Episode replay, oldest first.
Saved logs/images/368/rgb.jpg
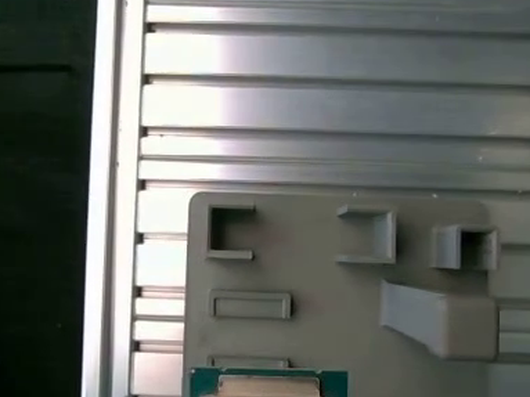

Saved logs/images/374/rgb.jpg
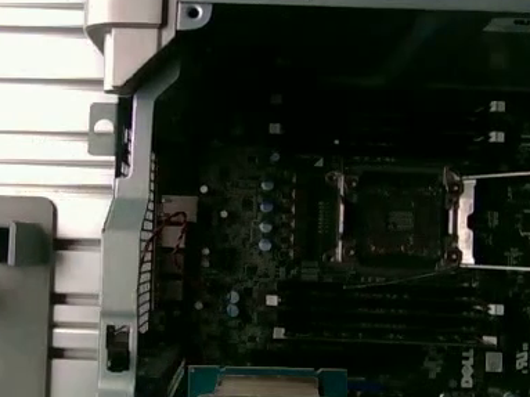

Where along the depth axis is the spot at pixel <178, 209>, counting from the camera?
350 millimetres
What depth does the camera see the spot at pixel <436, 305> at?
377 millimetres
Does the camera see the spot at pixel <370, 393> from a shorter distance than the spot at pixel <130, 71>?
no
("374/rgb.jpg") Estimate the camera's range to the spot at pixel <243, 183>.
382 millimetres
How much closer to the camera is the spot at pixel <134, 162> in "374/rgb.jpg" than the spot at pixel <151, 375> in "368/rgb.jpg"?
147 millimetres
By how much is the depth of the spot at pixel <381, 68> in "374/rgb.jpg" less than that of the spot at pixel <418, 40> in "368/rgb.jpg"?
64 millimetres
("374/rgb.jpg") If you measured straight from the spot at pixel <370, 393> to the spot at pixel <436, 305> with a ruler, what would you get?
75 millimetres
